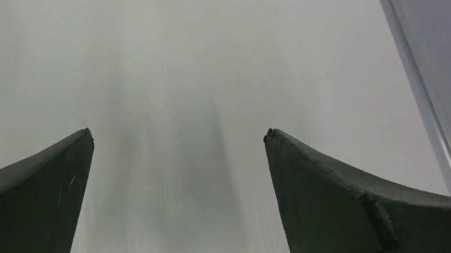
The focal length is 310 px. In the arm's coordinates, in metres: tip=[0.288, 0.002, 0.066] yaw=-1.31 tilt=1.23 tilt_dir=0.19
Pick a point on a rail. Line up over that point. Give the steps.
Rail: pixel (416, 65)
Going straight down, the gripper lands at: (163, 154)
Gap right in the image ≈ 0.267 m
Gap up in the image ≈ 0.105 m
Image right, in the arm's axes = (cos(yaw), sin(yaw)) = (cos(-1.31), sin(-1.31)) = (0.258, -0.966)
Image up, in the arm's axes = (-sin(yaw), cos(yaw)) = (0.966, 0.258)
Move = gap right · image right + gap up · image up = 0.267 · (0.258, -0.966) + 0.105 · (0.966, 0.258) = (0.170, -0.231) m
Target = tip + move = (0.288, 0.002) + (0.170, -0.231) = (0.458, -0.229) m
Distance to move = √(0.170² + (-0.231)²) = 0.287 m
Lined up before moving (within 0.02 m)? 0.287 ≥ 0.02, so no
